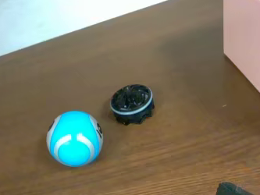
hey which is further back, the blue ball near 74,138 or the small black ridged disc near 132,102 The small black ridged disc
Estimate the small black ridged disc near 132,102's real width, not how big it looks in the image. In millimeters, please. 52 mm
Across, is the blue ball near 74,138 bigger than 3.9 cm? Yes
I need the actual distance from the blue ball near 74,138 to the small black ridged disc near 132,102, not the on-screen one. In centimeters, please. 9.2 cm
